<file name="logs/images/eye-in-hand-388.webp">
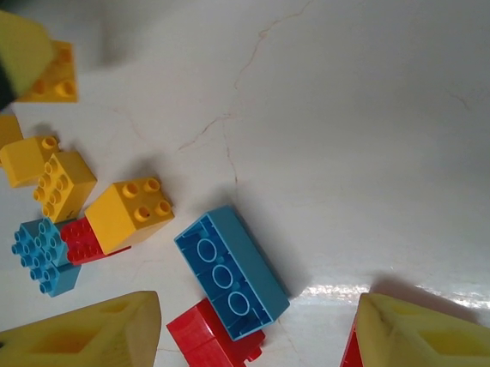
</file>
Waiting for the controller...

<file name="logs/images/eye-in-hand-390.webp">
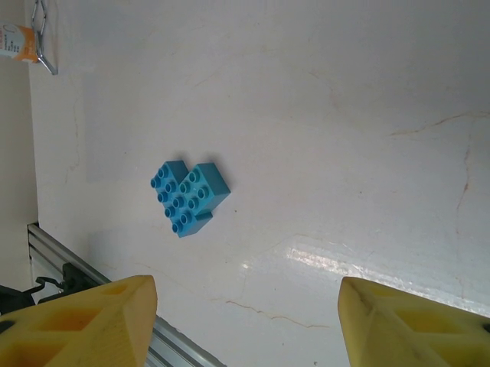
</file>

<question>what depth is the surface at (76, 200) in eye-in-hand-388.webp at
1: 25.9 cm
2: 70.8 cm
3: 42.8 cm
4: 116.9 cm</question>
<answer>1</answer>
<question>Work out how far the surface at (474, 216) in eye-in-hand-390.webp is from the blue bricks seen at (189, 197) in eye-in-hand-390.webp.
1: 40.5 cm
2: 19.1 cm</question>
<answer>2</answer>
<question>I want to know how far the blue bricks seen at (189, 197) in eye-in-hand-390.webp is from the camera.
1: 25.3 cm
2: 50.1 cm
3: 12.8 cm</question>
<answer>1</answer>
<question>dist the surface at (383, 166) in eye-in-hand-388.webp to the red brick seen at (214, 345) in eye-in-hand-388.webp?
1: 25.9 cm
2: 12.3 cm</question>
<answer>2</answer>
